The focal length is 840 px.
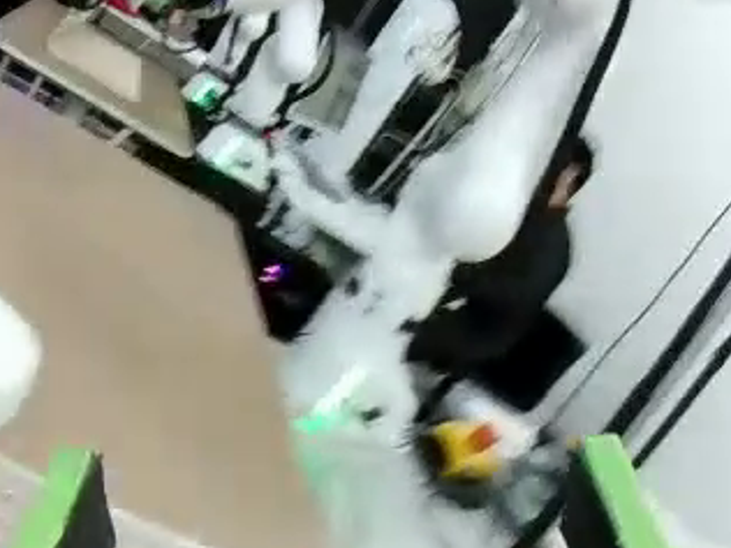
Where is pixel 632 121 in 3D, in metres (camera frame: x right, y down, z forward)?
(1.322, -0.740, 3.942)

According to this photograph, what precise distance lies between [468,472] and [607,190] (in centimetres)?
292.2

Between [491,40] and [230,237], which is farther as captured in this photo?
[491,40]

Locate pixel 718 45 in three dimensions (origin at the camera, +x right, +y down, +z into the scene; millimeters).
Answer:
(1667, -1055, 3599)

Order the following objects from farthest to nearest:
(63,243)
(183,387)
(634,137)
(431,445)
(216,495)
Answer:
(634,137) → (431,445) → (63,243) → (183,387) → (216,495)

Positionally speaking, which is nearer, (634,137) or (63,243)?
(63,243)

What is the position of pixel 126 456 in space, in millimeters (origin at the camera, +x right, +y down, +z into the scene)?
(-151, 117, 509)

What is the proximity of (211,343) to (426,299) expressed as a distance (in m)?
0.409

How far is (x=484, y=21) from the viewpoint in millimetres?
5364

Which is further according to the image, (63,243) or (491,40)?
(491,40)

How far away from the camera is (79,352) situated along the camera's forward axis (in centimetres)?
58.5

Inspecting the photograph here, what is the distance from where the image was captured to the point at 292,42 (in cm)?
207.1

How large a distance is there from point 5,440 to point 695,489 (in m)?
2.791

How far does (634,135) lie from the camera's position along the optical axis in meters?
3.894

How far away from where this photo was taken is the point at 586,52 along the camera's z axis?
3.271 ft

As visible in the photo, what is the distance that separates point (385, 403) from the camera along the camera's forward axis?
114.4cm

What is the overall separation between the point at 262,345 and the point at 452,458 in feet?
1.586

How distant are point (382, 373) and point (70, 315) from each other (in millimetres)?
569

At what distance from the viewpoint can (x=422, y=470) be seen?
3.929ft

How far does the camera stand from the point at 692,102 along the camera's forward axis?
141.79 inches

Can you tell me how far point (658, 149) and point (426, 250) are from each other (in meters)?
2.938

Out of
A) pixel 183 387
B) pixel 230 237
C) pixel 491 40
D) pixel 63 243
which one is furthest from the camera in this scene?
pixel 491 40

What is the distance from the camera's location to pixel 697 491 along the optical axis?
2.765 m
